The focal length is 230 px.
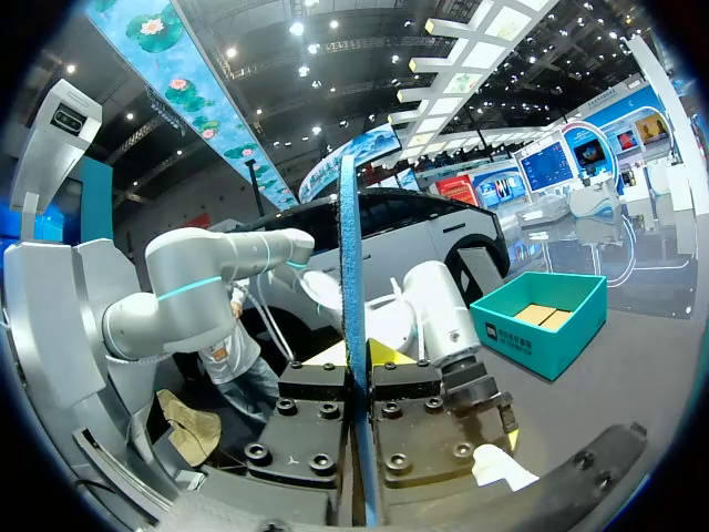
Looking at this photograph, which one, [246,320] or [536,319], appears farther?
[246,320]

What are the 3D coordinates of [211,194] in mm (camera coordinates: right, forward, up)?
(-4275, 5641, 1761)

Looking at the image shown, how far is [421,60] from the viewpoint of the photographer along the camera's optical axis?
4.08 metres

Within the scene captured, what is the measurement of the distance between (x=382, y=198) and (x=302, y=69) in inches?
158.05

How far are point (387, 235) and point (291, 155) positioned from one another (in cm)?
499.0

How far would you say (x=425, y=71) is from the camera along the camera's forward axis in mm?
4377

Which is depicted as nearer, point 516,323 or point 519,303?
point 516,323

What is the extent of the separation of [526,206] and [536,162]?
1657 mm

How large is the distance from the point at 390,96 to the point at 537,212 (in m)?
5.39

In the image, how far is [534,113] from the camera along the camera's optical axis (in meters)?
6.12

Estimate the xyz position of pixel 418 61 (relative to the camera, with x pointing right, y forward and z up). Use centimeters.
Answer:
(140.8, 407.8, 465.4)

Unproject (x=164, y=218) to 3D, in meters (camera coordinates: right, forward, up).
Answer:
(-5.952, 5.287, 1.122)

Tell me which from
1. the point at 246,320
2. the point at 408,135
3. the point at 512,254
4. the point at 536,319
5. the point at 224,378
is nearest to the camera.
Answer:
the point at 536,319

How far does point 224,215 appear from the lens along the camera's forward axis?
18.725ft

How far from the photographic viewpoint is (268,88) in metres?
4.19

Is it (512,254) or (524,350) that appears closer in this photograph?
(524,350)

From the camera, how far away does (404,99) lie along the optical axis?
17.628 feet

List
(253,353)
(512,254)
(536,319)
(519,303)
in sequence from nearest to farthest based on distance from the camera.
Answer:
1. (536,319)
2. (519,303)
3. (253,353)
4. (512,254)

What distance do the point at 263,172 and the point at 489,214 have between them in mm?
5711

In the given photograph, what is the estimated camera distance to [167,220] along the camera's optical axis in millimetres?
5324

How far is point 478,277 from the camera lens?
910mm

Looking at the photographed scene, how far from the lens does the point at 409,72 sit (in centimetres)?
463.5

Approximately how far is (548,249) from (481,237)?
3.00 meters
